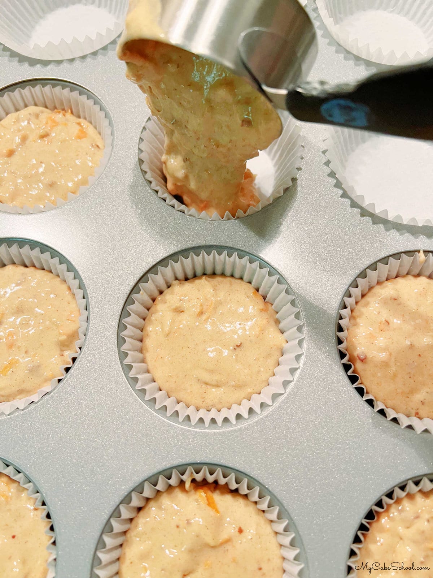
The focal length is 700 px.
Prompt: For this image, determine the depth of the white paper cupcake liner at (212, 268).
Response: 28.0 cm

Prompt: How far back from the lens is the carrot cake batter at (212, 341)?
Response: 26.5 cm

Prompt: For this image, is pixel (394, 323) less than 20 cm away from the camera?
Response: Nope

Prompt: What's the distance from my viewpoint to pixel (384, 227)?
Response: 27.5 cm

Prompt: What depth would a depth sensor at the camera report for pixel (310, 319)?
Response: 26.2 cm

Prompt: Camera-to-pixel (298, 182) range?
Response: 28.4 cm

